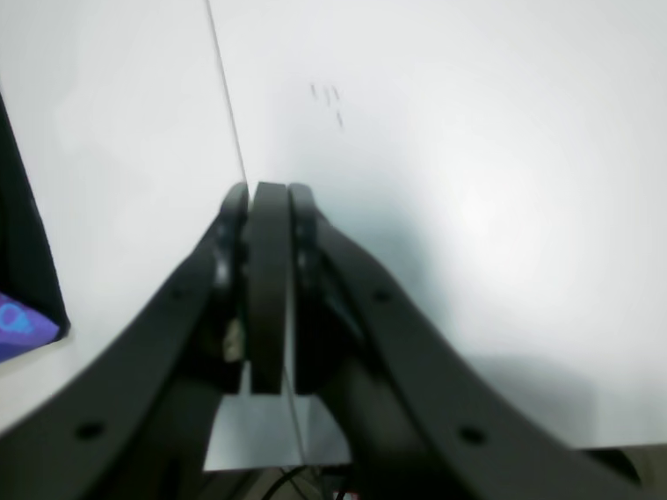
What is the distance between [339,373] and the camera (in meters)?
0.088

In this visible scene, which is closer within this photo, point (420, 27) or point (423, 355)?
point (423, 355)

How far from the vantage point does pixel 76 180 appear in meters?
0.182

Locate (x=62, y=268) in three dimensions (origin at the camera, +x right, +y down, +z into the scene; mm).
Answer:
(-111, 8, 186)

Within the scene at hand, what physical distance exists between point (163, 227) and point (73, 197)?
0.137 ft

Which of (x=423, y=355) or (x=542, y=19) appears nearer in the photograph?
(x=423, y=355)

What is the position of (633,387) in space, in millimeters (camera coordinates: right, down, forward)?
(88, 41, 153)

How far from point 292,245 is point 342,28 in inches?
3.83

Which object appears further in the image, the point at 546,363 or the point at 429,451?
the point at 546,363

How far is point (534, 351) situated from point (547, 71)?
8.4 cm

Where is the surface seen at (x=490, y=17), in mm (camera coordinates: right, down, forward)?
(46, -70, 152)

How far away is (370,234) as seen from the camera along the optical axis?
16.3 cm

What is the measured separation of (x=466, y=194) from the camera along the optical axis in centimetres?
15.7

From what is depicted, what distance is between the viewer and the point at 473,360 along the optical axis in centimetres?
16.0

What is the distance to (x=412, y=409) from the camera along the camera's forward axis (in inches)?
2.44

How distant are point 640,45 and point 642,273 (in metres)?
0.065

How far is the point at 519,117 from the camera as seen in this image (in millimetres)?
153

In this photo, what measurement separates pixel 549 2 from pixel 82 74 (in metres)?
0.162

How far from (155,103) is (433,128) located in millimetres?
100

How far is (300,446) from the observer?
0.559ft

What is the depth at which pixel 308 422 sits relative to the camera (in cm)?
16.9
